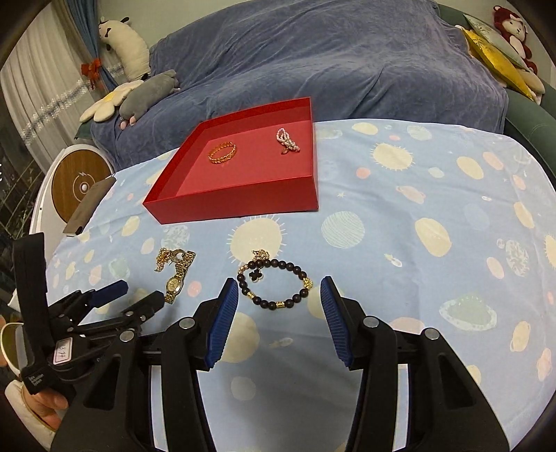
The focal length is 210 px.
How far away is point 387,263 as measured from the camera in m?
0.182

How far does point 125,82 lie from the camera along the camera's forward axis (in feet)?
3.838

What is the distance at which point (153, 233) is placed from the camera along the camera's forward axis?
0.290m

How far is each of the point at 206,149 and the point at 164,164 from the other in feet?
0.379

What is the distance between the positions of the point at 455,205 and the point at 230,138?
1.358 feet

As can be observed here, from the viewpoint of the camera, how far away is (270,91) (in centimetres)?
69.5

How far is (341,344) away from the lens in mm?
75

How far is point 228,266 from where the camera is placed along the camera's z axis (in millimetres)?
225

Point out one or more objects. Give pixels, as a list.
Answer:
- dark bead bracelet (278, 283)

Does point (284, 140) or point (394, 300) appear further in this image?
point (284, 140)

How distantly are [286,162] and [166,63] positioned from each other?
155.3 cm

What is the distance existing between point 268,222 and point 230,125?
0.272 m

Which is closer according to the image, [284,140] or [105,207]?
[284,140]

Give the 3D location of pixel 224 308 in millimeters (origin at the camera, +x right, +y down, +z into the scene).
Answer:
(-25, 38, 92)

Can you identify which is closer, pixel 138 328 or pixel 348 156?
pixel 138 328

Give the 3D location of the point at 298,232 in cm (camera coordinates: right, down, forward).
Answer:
(2.2, 0.7, 23.0)

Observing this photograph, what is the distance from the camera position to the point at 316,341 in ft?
0.514

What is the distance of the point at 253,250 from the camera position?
0.748 ft
